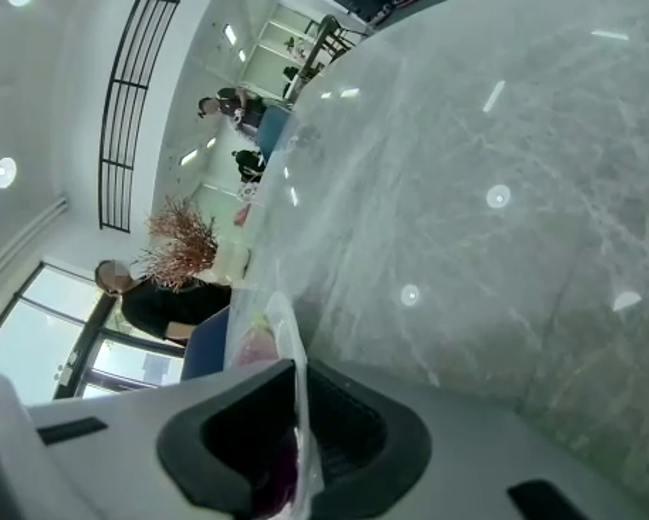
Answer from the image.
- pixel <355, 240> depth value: 151 millimetres
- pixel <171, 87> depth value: 2333 millimetres
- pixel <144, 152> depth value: 2822 millimetres
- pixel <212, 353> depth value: 500 millimetres
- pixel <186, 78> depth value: 2551 millimetres
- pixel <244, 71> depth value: 5495 millimetres
